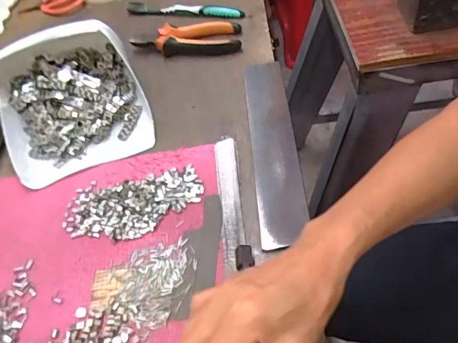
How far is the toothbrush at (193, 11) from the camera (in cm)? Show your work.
Edges: (126, 8), (245, 13)
Actual size parallel to the image plane ≈ 18.3 cm
Size in the image = √((245 - 126)² + (13 - 8)²) = 119 px
Focal length ≈ 410 px
Distance from the camera = focal length × actual size / size in the image = 410 × 18.3 / 119 = 63.1 cm
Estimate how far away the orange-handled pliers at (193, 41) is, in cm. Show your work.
Edges: (129, 41), (241, 33)
Actual size parallel to the image plane ≈ 15.9 cm
Size in the image = √((241 - 129)² + (41 - 33)²) = 112 px
Distance from the camera = focal length × actual size / size in the image = 410 × 15.9 / 112 = 58.2 cm
